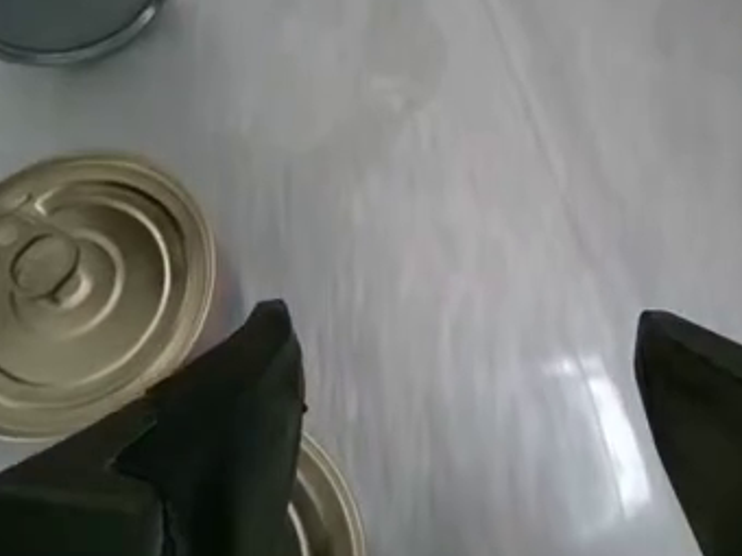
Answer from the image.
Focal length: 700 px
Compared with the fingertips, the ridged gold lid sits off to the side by 11 cm left.
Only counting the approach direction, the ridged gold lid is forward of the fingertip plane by 8 cm.
